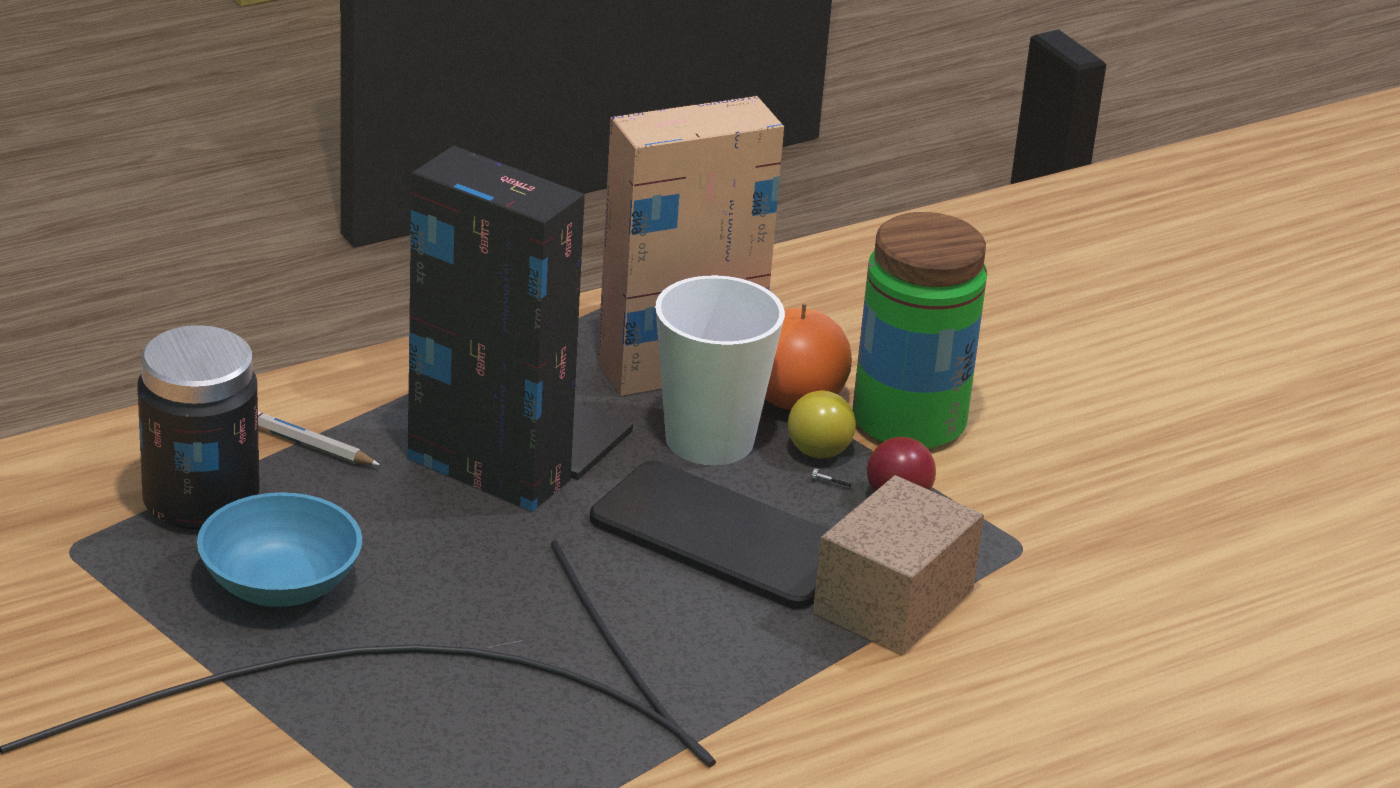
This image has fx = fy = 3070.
The jar located at (920,328) from the bolt located at (829,478), distance, in m? Roughly is fine. 0.1 meters
In three-dimensional space, how far apart are the cup located at (715,364) and the point at (587,282), in m? Roughly is fine. 1.4 meters
the depth at the cup located at (715,364), in m? Roughly is fine. 1.7 meters
